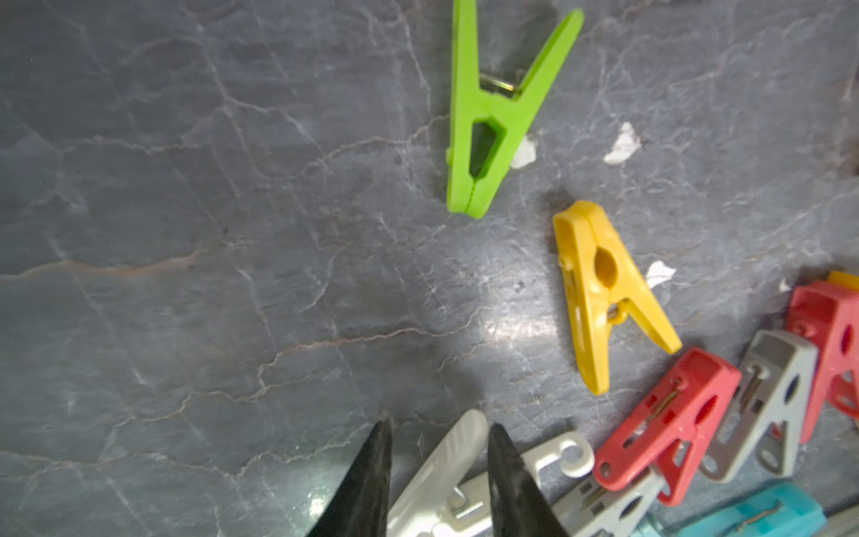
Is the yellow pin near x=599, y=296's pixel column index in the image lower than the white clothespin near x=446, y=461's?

no

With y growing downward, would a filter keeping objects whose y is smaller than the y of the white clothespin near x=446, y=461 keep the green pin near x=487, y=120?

yes

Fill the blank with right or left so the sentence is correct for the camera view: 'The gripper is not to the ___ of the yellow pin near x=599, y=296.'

right

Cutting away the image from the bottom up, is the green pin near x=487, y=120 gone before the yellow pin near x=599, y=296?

no

